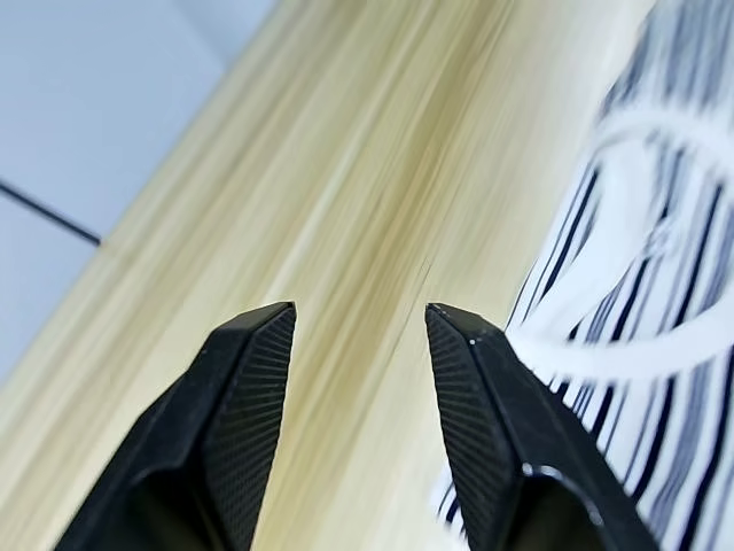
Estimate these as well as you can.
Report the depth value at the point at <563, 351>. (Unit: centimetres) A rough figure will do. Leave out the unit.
17
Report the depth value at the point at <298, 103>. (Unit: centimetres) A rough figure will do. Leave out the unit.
50
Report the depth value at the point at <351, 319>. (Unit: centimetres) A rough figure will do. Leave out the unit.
25
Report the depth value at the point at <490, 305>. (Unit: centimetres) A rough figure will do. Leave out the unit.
20
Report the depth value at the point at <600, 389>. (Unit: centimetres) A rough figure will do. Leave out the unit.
15
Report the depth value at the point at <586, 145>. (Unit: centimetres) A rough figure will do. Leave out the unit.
21
